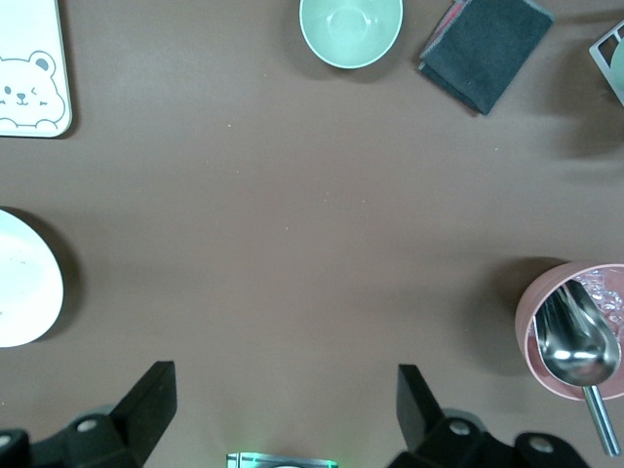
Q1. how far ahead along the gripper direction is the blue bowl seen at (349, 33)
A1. approximately 342 millimetres

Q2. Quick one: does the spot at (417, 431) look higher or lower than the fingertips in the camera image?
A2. lower

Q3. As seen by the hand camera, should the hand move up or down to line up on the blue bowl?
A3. up

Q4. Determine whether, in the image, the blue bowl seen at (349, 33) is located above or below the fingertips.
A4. above

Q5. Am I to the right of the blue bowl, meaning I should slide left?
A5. nope

